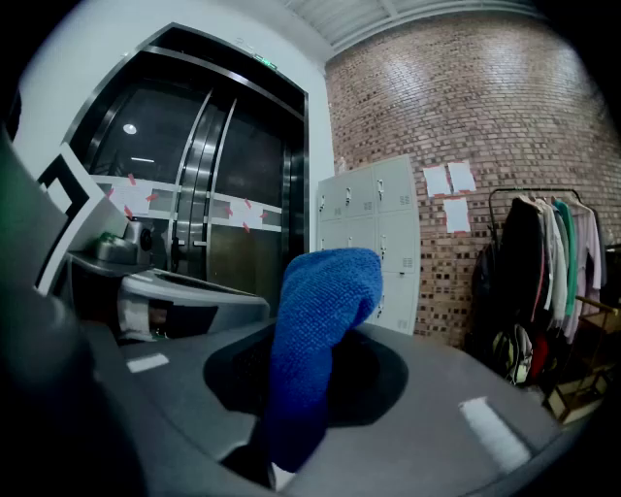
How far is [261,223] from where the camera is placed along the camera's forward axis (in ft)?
4.165

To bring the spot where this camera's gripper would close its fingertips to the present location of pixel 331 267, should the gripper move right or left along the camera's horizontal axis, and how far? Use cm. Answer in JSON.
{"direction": "right", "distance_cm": 1.8}

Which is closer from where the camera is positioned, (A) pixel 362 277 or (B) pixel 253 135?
(A) pixel 362 277

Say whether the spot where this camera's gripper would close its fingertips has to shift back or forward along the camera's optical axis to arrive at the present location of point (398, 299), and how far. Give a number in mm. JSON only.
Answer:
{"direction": "forward", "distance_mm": 830}

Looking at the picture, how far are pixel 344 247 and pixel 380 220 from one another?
0.373 metres

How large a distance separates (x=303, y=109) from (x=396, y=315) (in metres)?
2.399

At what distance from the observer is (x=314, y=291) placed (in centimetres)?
7.0

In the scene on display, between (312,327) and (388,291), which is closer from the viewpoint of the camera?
(312,327)

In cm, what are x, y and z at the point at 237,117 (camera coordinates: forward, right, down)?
(106.0, -70.4, -123.5)

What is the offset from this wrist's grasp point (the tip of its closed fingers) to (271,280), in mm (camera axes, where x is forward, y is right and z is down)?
(1205, -354, 260)

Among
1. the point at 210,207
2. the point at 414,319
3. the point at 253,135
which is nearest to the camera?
the point at 414,319

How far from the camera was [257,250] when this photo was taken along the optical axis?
122.8cm

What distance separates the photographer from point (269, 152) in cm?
134.3

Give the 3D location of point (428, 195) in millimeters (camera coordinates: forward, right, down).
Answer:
(1138, 1122, -481)

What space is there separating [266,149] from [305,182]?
1.784ft

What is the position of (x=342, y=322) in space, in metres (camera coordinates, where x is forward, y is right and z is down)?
(0.065, 0.015, 0.037)

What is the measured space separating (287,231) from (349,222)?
621 mm

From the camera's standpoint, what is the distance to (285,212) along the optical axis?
57.73 inches

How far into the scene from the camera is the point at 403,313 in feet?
2.959

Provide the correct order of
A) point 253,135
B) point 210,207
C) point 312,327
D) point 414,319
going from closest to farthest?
point 312,327 < point 414,319 < point 210,207 < point 253,135

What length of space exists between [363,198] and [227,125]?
4.569 ft

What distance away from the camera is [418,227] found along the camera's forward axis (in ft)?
2.867

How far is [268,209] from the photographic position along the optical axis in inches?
52.18

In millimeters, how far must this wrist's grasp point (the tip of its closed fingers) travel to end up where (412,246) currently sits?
1068

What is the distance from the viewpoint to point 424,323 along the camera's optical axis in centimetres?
109.7

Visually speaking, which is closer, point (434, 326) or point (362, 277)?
point (362, 277)

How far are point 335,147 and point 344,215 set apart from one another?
1.291 metres
